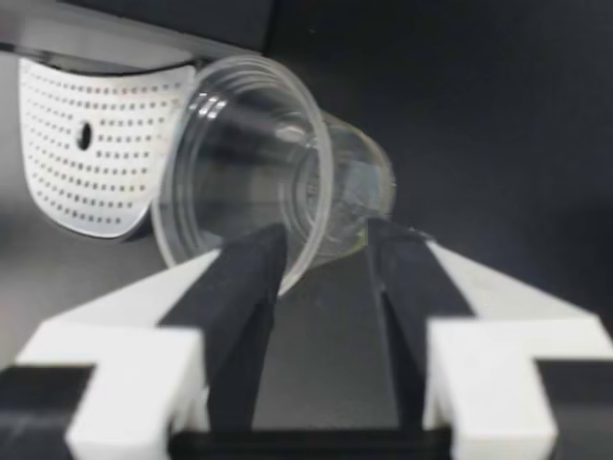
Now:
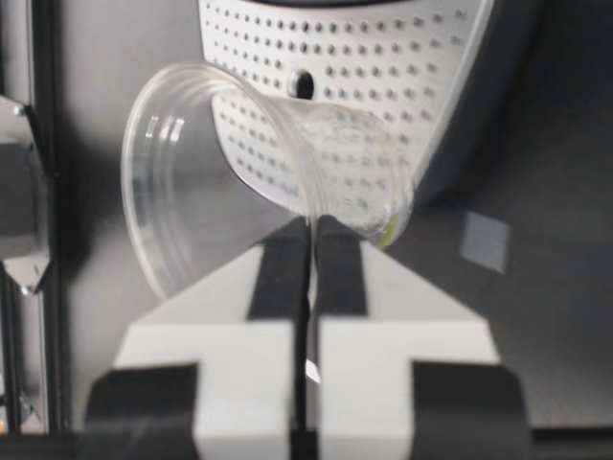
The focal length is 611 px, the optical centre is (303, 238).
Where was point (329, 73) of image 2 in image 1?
[102, 123]
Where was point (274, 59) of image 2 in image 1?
[68, 113]
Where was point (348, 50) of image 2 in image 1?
[114, 107]
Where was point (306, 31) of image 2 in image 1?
[89, 92]
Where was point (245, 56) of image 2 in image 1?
[49, 110]
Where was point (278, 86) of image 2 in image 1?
[69, 133]
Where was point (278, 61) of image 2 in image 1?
[70, 114]
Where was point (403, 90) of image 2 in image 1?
[145, 136]
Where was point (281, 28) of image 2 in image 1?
[73, 90]
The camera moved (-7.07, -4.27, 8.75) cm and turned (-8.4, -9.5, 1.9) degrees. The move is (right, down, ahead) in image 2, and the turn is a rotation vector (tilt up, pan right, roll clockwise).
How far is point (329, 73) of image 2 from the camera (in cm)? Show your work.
Same point in image 1: (102, 123)
Lens distortion: small
With the camera's turn undone = (102, 123) rotated by (8.4, 9.5, -1.9) degrees = (199, 39)
Disparity in x = 199 - 329 = -130 px
Pixels from centre = 199 - 303 = -104 px
Depth = (focal length × move right - pixels from centre × move ahead) / disparity = (611 × (-7.07) - (-104) × 8.75) / (-130) = (-4319.77 - (-910)) / (-130) = -3409.77 / (-130) = 26.2 cm
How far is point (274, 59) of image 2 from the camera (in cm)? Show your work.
Same point in image 1: (68, 113)
Lens distortion: small
With the camera's turn undone = (68, 113) rotated by (8.4, 9.5, -1.9) degrees = (166, 31)
Disparity in x = 166 - 274 = -108 px
Pixels from centre = 166 - 303 = -137 px
Depth = (focal length × move right - pixels from centre × move ahead) / disparity = (611 × (-7.07) - (-137) × 8.75) / (-108) = (-4319.77 - (-1198.75)) / (-108) = -3121.02 / (-108) = 28.9 cm
